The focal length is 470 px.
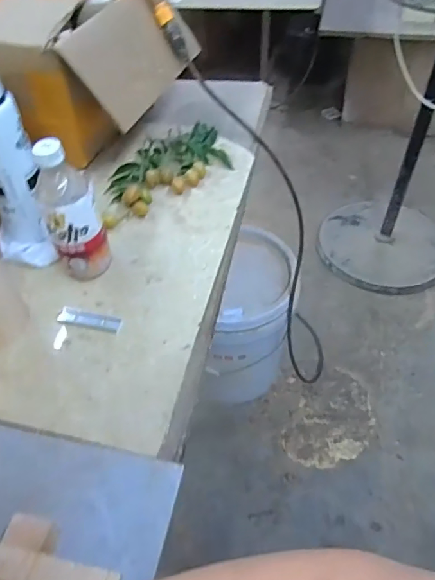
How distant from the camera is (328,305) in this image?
1.45 m

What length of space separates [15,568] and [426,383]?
1133 mm

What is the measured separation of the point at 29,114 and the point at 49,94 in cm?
4.7

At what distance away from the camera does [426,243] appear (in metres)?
1.59

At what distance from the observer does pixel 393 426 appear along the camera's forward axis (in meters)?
1.23

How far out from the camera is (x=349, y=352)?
1344mm

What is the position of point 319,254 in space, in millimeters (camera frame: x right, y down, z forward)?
(332, -118, 1568)

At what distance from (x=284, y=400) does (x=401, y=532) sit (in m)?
0.39

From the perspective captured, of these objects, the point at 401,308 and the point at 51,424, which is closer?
the point at 51,424

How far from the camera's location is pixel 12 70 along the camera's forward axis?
648mm

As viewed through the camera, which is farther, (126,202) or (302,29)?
(302,29)

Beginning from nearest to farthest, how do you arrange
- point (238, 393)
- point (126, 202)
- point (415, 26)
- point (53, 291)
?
point (53, 291) → point (126, 202) → point (238, 393) → point (415, 26)

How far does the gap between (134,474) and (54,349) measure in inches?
7.25

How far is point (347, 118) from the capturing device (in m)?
2.08

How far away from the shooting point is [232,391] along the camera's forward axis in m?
1.30

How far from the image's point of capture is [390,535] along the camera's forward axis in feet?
3.45

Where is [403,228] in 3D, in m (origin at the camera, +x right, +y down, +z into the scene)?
(0.614, -0.203, 1.601)

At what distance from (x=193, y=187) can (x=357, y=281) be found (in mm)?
918

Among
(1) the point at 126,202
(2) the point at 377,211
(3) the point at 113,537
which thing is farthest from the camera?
(2) the point at 377,211

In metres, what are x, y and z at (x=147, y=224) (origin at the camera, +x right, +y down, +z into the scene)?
(-0.104, -0.097, 0.699)

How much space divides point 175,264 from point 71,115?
0.962ft

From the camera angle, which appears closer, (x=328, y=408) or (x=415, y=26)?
(x=328, y=408)

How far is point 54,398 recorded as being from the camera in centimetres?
52.6
